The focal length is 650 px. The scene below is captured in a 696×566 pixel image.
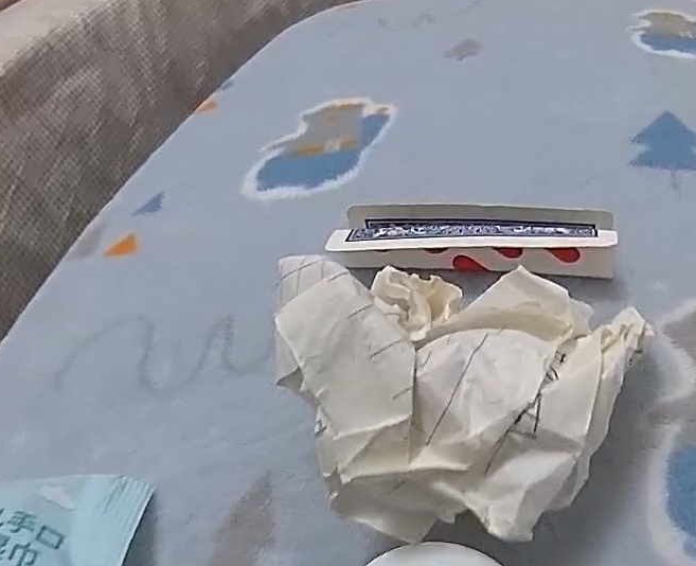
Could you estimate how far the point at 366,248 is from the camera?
0.199 metres

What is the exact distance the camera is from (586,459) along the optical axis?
107 mm

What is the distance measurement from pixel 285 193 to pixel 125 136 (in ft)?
1.529

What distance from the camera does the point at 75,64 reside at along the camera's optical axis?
598 mm

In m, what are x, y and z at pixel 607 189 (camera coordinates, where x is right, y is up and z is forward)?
(0.091, 0.038, 0.222)

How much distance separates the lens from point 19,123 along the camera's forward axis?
1.798ft

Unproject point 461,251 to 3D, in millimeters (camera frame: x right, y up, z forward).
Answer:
(33, 10, 194)

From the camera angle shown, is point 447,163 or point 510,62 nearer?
point 447,163

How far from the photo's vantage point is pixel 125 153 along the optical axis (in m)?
0.659

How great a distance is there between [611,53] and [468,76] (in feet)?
0.269

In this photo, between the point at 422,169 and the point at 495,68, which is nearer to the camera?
the point at 422,169

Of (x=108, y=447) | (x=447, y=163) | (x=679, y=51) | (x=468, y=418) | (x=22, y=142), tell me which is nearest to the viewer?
(x=468, y=418)

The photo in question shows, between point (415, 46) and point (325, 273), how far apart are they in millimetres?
286

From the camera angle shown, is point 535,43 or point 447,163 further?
point 535,43

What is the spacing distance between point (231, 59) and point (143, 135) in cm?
18.3

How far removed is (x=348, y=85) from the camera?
1.113 ft

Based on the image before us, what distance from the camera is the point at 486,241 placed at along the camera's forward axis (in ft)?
0.623

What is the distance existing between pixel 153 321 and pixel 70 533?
0.090 meters

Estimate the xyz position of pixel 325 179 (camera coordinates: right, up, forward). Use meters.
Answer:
(-0.010, 0.042, 0.264)

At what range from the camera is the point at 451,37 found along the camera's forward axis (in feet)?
1.222

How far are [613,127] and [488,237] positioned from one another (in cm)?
11.0

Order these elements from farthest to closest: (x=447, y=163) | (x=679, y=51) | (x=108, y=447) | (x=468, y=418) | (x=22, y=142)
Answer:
(x=22, y=142) → (x=679, y=51) → (x=447, y=163) → (x=108, y=447) → (x=468, y=418)

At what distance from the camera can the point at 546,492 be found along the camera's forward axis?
10.4 cm
